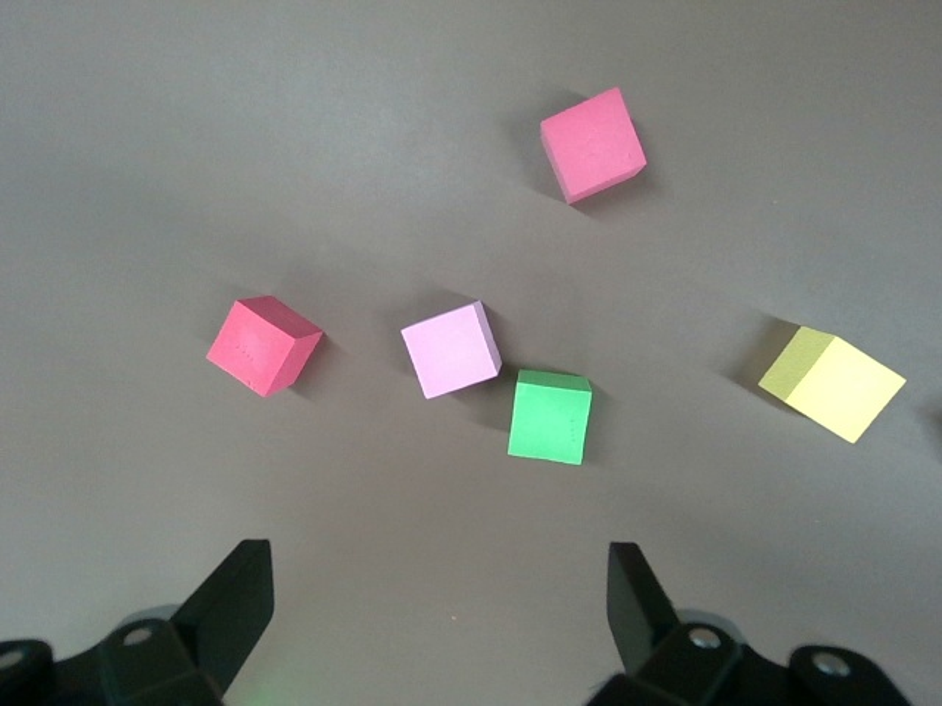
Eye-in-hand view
<question>Give me the width of the pale pink foam cube @ <267, 341>, please. In cm, please. Digits only.</question>
<answer>7.8</answer>
<question>Depth estimate for the green foam cube @ <551, 400>, please. In cm, please. Digits only.</question>
<answer>45.4</answer>
<question>How wide is the block @ <590, 140> from the gripper's point of view, in cm? Digits only.</question>
<answer>6.3</answer>
<question>Give me the depth of the block @ <590, 140>. In cm, please. Digits only.</question>
<answer>41.6</answer>
